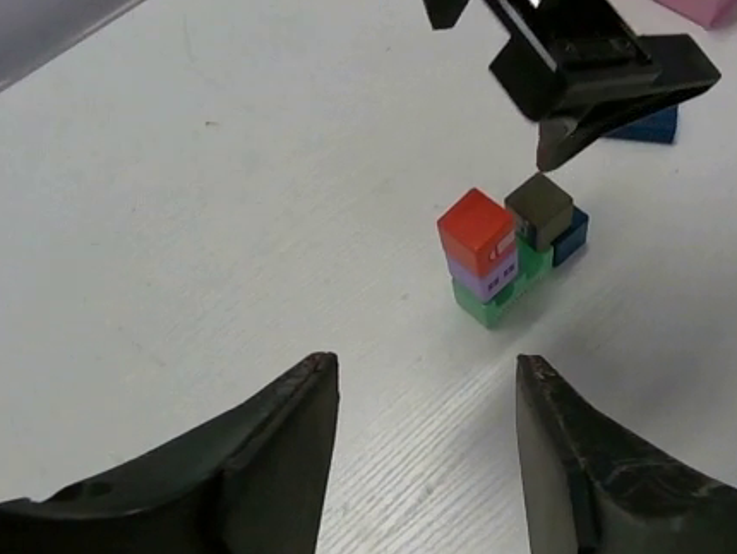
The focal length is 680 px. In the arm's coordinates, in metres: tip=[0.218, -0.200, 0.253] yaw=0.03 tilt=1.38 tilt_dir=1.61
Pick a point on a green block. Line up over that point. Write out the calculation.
Green block: pixel (535, 264)
Going straight down, the gripper lands at: (474, 538)
Offset right in the picture ~ 0.041 m
Offset up in the picture ~ 0.154 m
Picture right, in the arm's axes = (cos(yaw), sin(yaw)) = (cos(0.03), sin(0.03)) = (1.000, 0.030)
Picture up, in the arm's axes = (-sin(yaw), cos(yaw)) = (-0.030, 1.000)
Move = offset right * picture right + offset up * picture up = 0.041 * (1.000, 0.030) + 0.154 * (-0.030, 1.000) = (0.036, 0.155) m
Target = tip + move = (0.218, -0.200) + (0.036, 0.155) = (0.254, -0.045) m
Distance to move = sqrt(0.036**2 + 0.155**2) = 0.159 m
Lined up to begin with (within 0.02 m)? 0.159 >= 0.02, so no
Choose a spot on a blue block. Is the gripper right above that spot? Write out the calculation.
Blue block: pixel (573, 239)
Going straight down, the gripper lands at: (474, 538)
Offset right in the picture ~ 0.065 m
Offset up in the picture ~ 0.172 m
Picture right, in the arm's axes = (cos(yaw), sin(yaw)) = (cos(0.03), sin(0.03)) = (1.000, 0.030)
Picture up, in the arm's axes = (-sin(yaw), cos(yaw)) = (-0.030, 1.000)
Move = offset right * picture right + offset up * picture up = 0.065 * (1.000, 0.030) + 0.172 * (-0.030, 1.000) = (0.060, 0.174) m
Target = tip + move = (0.218, -0.200) + (0.060, 0.174) = (0.278, -0.026) m
Distance to move = sqrt(0.060**2 + 0.174**2) = 0.184 m
Lined up (within 0.02 m)? 0.184 >= 0.02, so no
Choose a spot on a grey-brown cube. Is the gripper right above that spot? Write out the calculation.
Grey-brown cube: pixel (539, 204)
Going straight down, the gripper lands at: (474, 538)
Offset right in the picture ~ 0.043 m
Offset up in the picture ~ 0.172 m
Picture right, in the arm's axes = (cos(yaw), sin(yaw)) = (cos(0.03), sin(0.03)) = (1.000, 0.030)
Picture up, in the arm's axes = (-sin(yaw), cos(yaw)) = (-0.030, 1.000)
Move = offset right * picture right + offset up * picture up = 0.043 * (1.000, 0.030) + 0.172 * (-0.030, 1.000) = (0.038, 0.173) m
Target = tip + move = (0.218, -0.200) + (0.038, 0.173) = (0.256, -0.027) m
Distance to move = sqrt(0.038**2 + 0.173**2) = 0.177 m
Lined up (within 0.02 m)? 0.177 >= 0.02, so no
